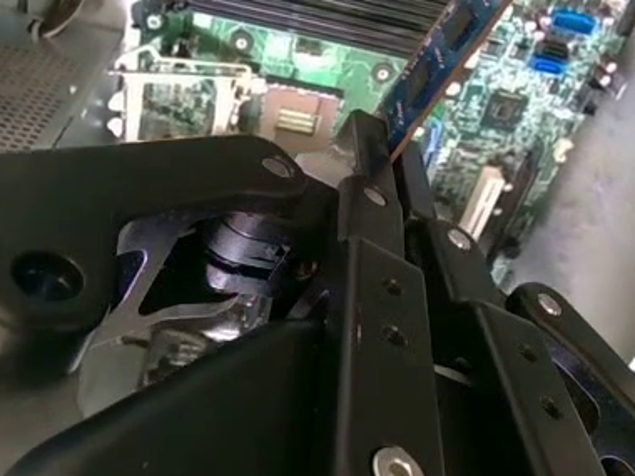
Question: Could you check which is nearer to the camera, the surface at (x=336, y=471) or the surface at (x=475, y=37)? Tell me briefly.
Answer: Closer: the surface at (x=336, y=471)

Question: At what distance from the camera does the surface at (x=57, y=72) appear, in centimeters? Tell me briefly.
Answer: Maybe 29.1cm.

Question: Give the 3D distance separating the surface at (x=57, y=72) and the surface at (x=360, y=9). (in centimeters) Tell me briefly.
Answer: Straight line: 14.3cm.

